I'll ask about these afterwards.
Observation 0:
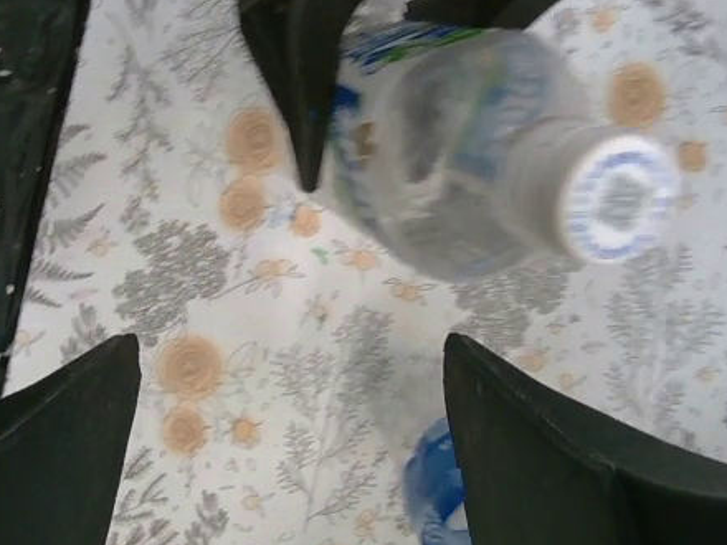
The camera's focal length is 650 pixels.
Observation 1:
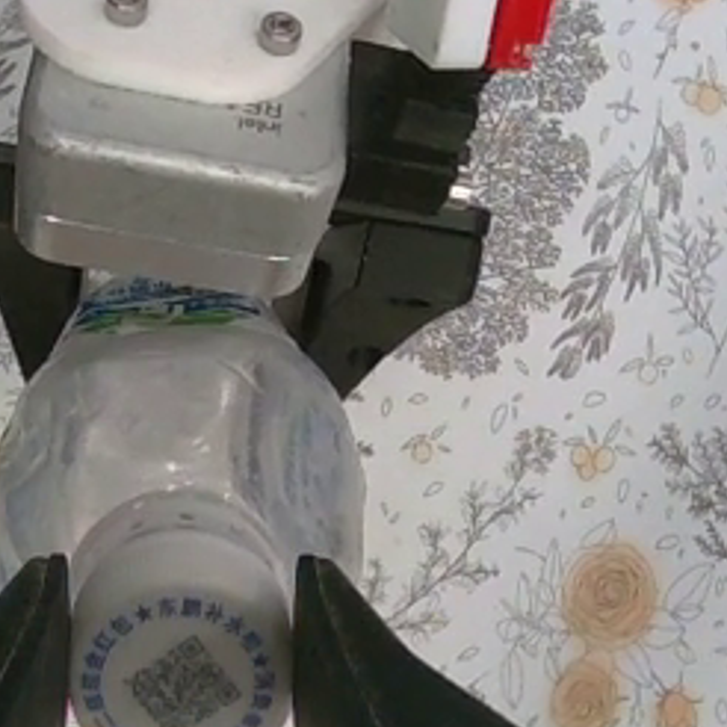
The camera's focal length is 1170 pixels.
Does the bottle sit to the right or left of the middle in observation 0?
Right.
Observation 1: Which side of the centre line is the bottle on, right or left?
Left.
